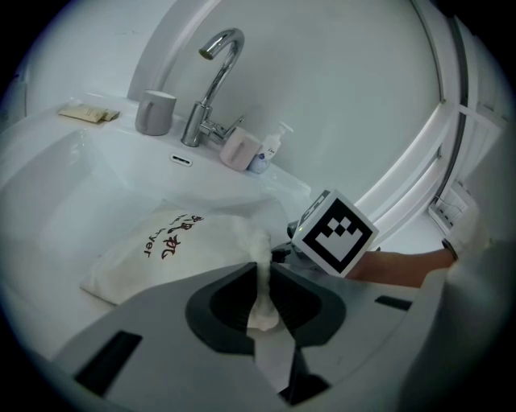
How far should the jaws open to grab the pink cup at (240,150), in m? 0.079
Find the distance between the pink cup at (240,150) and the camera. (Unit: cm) 27.4
